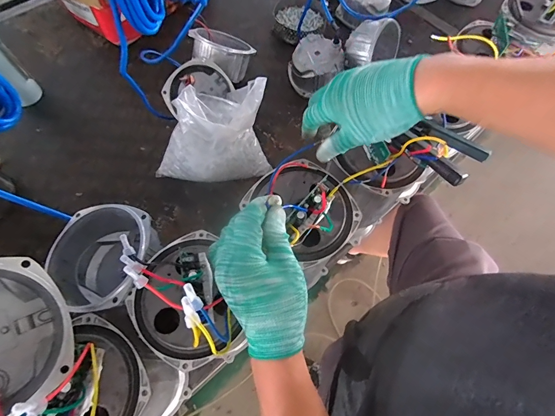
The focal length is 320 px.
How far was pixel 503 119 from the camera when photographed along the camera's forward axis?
292 mm

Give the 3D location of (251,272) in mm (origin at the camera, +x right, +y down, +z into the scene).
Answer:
(-23, 57, 284)

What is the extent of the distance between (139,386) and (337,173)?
334 millimetres

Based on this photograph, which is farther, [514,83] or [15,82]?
[15,82]

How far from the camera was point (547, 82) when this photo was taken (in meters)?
0.274

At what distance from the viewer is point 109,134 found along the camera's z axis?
2.384 feet

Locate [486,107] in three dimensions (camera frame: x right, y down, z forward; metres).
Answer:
(0.185, -0.089, 0.288)

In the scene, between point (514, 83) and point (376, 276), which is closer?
point (514, 83)

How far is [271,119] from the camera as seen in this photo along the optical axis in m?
0.746

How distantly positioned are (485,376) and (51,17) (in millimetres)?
1157

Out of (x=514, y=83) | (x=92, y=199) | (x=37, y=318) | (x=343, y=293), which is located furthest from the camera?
(x=343, y=293)

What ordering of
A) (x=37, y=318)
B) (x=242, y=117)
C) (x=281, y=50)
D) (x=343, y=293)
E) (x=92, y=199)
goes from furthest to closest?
(x=343, y=293)
(x=281, y=50)
(x=92, y=199)
(x=242, y=117)
(x=37, y=318)

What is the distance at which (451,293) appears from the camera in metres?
0.349

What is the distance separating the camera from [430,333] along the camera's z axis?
1.014 ft

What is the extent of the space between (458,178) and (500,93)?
113mm

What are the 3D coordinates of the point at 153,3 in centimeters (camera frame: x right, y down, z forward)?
(-16.3, -27.0, 42.7)

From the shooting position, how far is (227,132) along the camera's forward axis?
54.4 cm

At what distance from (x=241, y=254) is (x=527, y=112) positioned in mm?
276

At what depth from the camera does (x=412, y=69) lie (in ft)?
0.979

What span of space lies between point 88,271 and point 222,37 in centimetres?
61.6

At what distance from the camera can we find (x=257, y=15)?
899mm

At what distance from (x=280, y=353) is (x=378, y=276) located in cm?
122.0

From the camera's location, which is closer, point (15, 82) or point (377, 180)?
point (377, 180)
